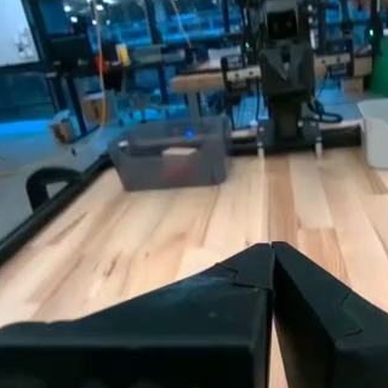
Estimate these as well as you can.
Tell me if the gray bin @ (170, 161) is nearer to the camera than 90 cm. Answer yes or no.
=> yes
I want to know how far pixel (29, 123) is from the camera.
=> 479 cm
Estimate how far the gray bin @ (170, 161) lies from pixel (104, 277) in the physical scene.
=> 25 cm
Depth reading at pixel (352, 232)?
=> 44 cm
